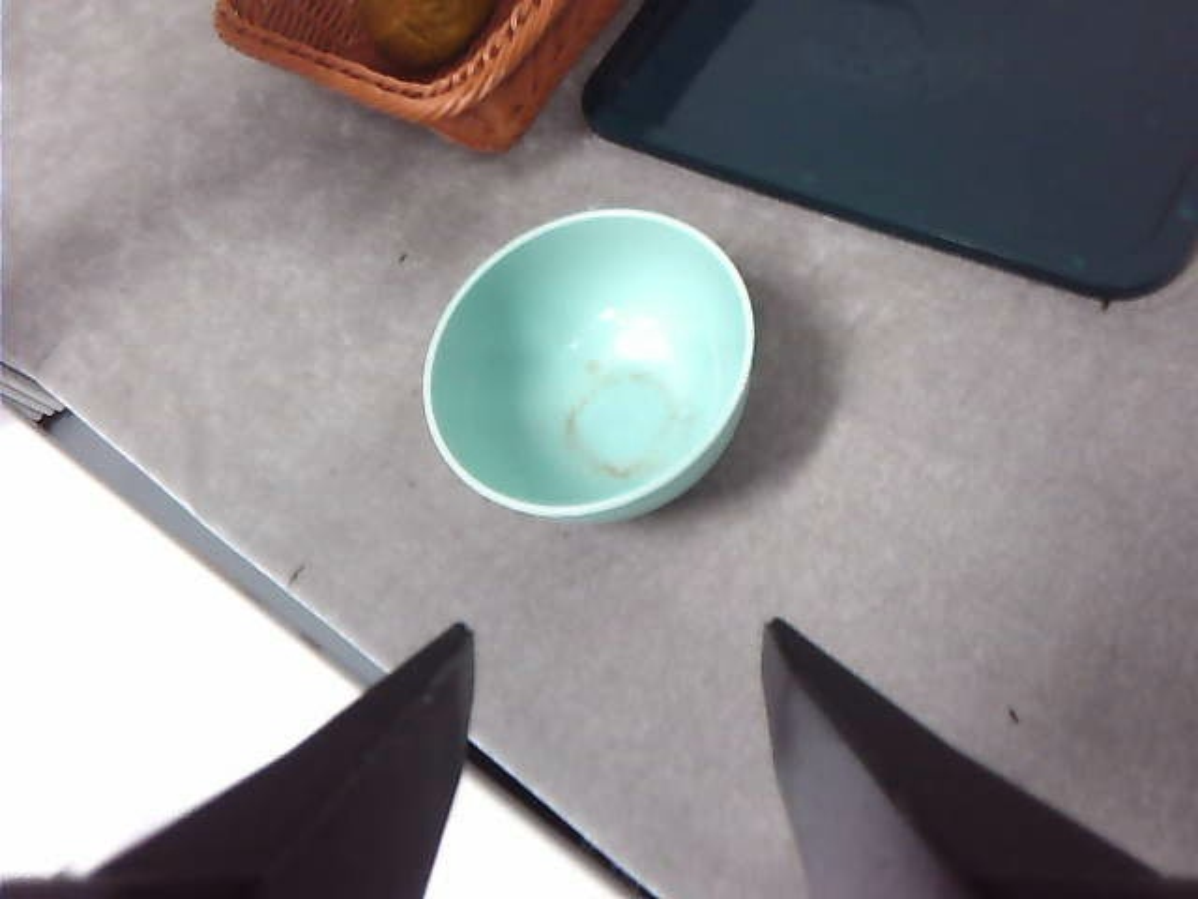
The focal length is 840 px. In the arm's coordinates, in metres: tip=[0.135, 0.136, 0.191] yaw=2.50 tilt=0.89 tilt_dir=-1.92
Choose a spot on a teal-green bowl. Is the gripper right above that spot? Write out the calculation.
Teal-green bowl: pixel (588, 364)
Where the gripper would land: (795, 774)
Error right in the picture ≈ -0.069 m
Error up in the picture ≈ 0.161 m
Picture right, in the arm's axes = (cos(yaw), sin(yaw)) = (cos(2.50), sin(2.50)) = (-0.801, 0.598)
Picture up, in the arm's axes = (-sin(yaw), cos(yaw)) = (-0.598, -0.801)
Move = error right × picture right + error up × picture up = -0.069 × (-0.801, 0.598) + 0.161 × (-0.598, -0.801) = (-0.041, -0.170) m
New position = tip + move = (0.135, 0.136) + (-0.041, -0.170) = (0.094, -0.034) m
Length of the move = √((-0.041)² + (-0.170)²) = 0.175 m
Lined up (within 0.02 m)? 0.175 ≥ 0.02, so no
